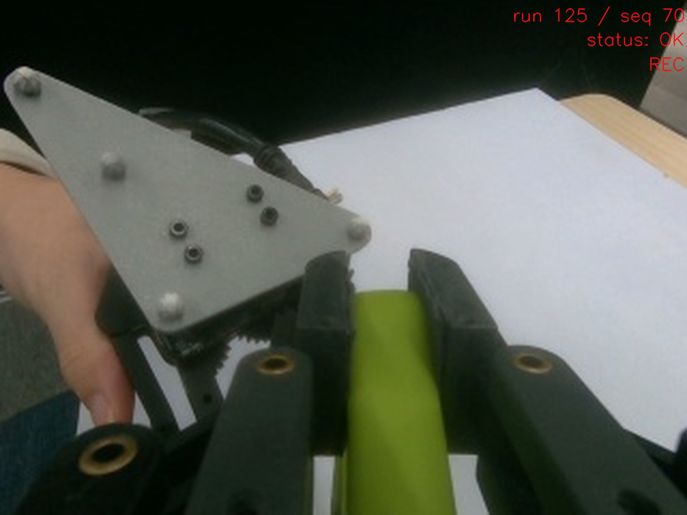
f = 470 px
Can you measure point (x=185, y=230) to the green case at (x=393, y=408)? about 7.0 cm
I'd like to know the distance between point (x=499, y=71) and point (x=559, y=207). about 96.6 cm
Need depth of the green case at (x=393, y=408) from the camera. about 7.6 cm
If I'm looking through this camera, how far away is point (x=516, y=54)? about 122.9 cm
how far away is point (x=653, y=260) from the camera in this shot about 34.7 cm
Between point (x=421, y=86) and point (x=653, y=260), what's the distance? about 84.3 cm
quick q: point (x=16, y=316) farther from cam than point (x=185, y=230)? yep
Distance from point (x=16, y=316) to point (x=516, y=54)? about 154.1 cm
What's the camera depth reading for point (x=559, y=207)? about 39.8 cm
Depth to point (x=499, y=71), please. about 122.5 cm
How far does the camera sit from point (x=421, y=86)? about 108.8 cm
